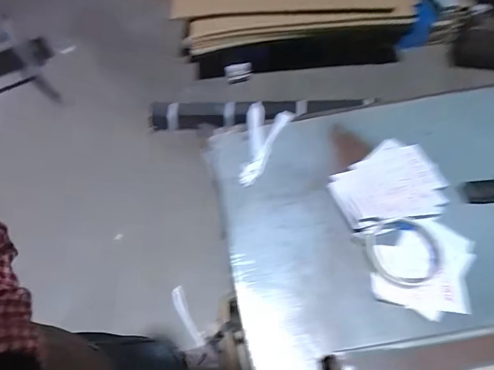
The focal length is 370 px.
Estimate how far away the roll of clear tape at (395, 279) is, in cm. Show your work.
Edges: (365, 253), (441, 253)
True size ≈ 9.5 cm
Apparent size = 441 − 365 = 76 px
Depth = focal length × true size ÷ apparent size = 370 × 9.5 ÷ 76 = 46.2 cm
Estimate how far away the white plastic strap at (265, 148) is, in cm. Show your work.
Edges: (286, 110), (243, 186)
True size ≈ 13.7 cm
Apparent size = √((286 − 243)² + (186 − 110)²) = 87 px
Depth = focal length × true size ÷ apparent size = 370 × 13.7 ÷ 87 = 58.3 cm
